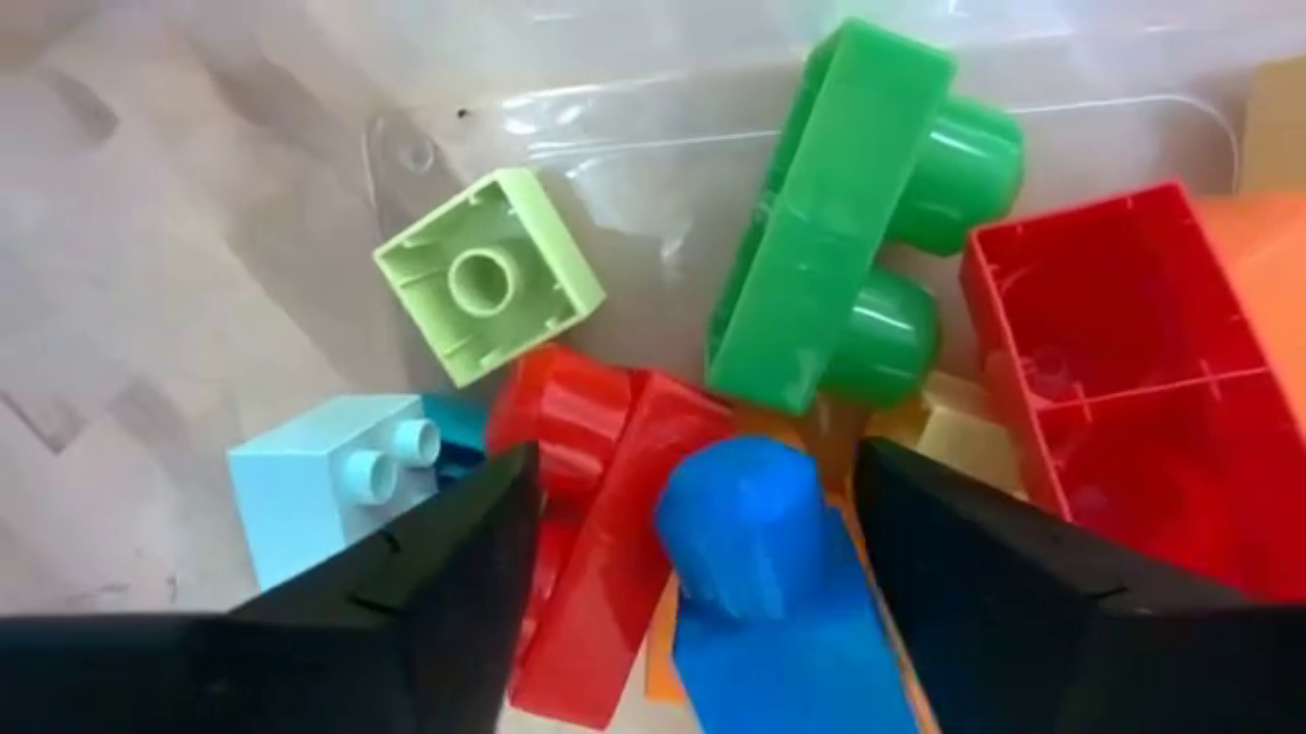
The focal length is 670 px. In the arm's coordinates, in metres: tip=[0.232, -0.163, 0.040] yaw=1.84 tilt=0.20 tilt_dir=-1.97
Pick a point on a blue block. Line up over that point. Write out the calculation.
Blue block: at (745, 541)
Where the gripper would land: (712, 478)
Offset right in the picture ≈ 0.006 m
Offset up in the picture ≈ -0.005 m
Picture right, in the arm's axes = (cos(yaw), sin(yaw)) = (cos(1.84), sin(1.84)) = (-0.266, 0.964)
Picture up, in the arm's axes = (-sin(yaw), cos(yaw)) = (-0.964, -0.266)
Move = offset right * picture right + offset up * picture up = 0.006 * (-0.266, 0.964) + (-0.005) * (-0.964, -0.266) = (0.003, 0.007) m
New position = tip + move = (0.232, -0.163) + (0.003, 0.007) = (0.235, -0.156) m
Length of the move = sqrt(0.003^2 + 0.007^2) = 0.008 m
Lined up before moving (within 0.02 m)? 0.008 < 0.02, so yes
